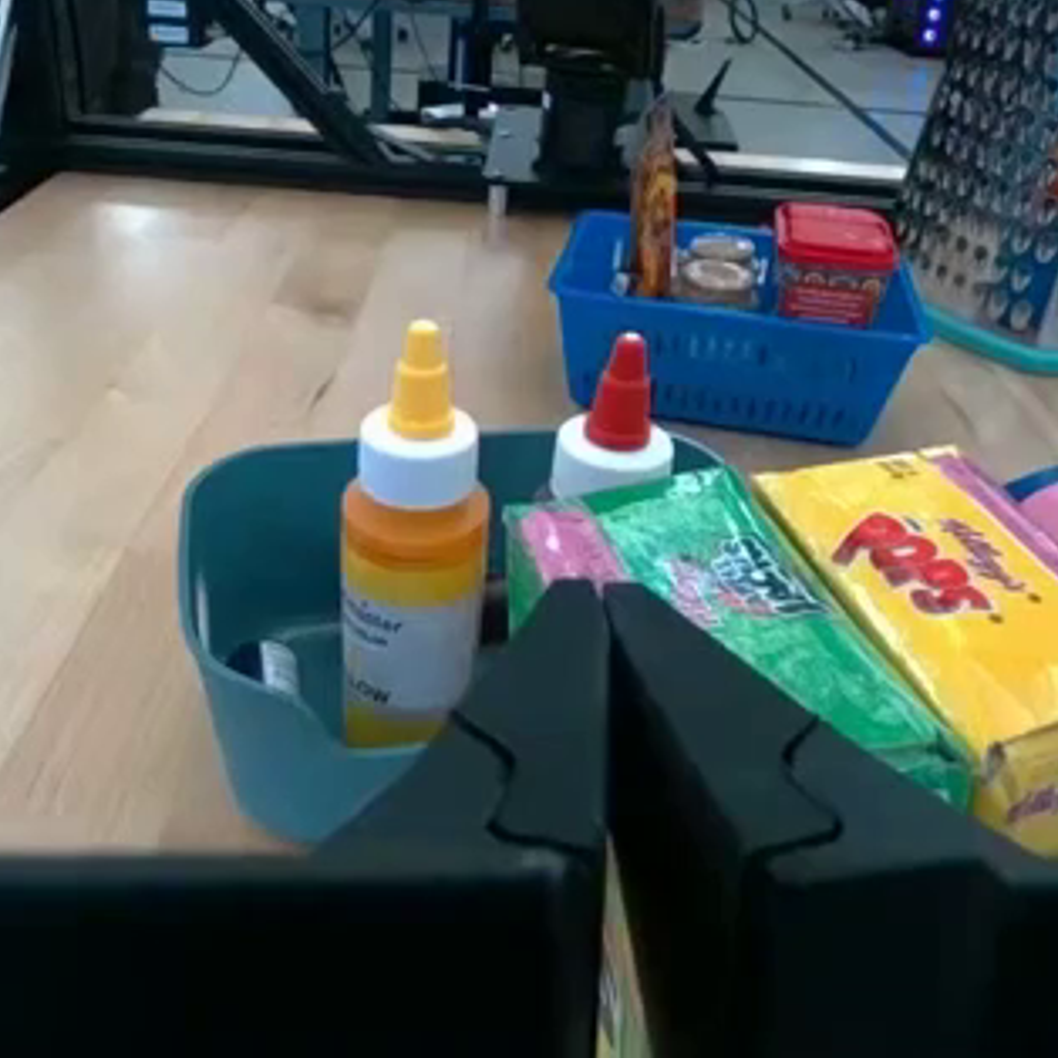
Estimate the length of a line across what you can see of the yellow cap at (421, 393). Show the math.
True size ≈ 2.6 cm
Edge pixels: (421, 321), (421, 439)
Apparent size = 439 − 321 = 118 px
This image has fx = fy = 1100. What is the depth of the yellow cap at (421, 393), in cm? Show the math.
Depth = focal length × true size ÷ apparent size = 1100 × 2.6 ÷ 118 = 24.2 cm
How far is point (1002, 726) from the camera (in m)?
0.134
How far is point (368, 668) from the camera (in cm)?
27.0
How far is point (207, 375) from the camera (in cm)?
48.3
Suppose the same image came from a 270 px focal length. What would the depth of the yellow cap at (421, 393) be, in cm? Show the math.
Depth = focal length × true size ÷ apparent size = 270 × 2.6 ÷ 118 = 5.9 cm
